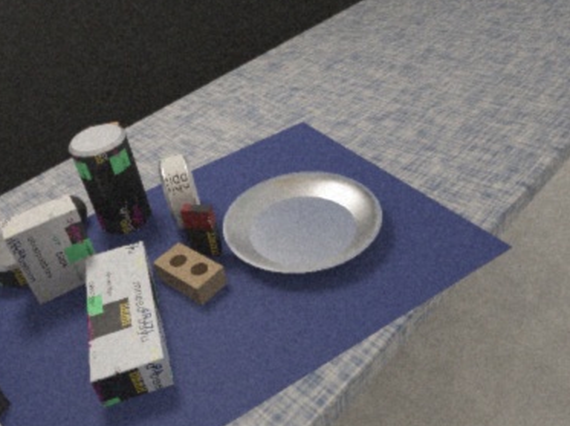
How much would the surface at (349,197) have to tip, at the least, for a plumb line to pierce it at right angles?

about 29 deg

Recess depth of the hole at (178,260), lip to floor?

about 12 mm

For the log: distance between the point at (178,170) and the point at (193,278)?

about 129 mm

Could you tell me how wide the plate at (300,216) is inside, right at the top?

about 169 mm

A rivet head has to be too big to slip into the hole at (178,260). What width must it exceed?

about 19 mm

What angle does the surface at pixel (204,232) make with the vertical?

about 0 deg

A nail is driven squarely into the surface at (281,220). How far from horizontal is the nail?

about 90 deg

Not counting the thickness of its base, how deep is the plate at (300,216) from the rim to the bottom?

about 17 mm

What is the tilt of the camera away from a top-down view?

about 52 deg

